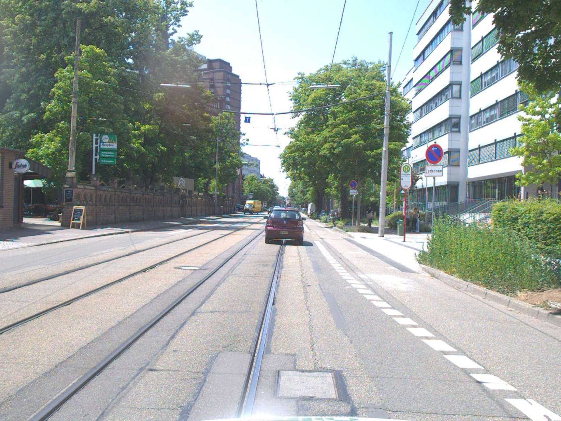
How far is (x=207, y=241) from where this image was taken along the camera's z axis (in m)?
24.0

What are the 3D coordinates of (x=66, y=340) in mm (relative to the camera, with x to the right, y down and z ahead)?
(-2330, 1353, 6193)

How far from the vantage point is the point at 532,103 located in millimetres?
23894

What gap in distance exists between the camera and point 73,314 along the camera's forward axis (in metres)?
7.67

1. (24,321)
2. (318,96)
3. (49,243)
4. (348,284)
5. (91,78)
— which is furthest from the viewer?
(318,96)

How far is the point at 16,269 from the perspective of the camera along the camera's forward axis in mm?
12453

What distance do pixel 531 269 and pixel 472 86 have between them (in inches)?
1820

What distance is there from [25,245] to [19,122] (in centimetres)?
2435

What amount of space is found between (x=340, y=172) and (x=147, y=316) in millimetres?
34421

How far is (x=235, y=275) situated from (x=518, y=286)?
19.1 feet

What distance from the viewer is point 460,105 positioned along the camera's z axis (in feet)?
178

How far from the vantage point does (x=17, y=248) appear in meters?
18.3

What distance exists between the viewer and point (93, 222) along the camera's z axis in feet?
107

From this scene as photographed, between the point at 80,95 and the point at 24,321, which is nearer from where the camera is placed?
the point at 24,321

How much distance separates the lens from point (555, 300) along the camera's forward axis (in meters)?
9.29

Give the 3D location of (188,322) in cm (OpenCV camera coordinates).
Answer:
(-119, 138, 734)

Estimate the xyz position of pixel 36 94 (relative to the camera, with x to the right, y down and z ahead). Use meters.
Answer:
(-17.52, -7.91, 40.72)

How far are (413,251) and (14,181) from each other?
697 inches

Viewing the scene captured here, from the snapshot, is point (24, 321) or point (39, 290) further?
point (39, 290)

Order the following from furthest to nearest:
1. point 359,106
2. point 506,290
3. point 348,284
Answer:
point 359,106 → point 348,284 → point 506,290

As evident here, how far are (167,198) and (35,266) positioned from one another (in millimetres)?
39546

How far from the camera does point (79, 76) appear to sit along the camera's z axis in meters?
31.5

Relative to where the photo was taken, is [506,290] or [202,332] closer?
[202,332]
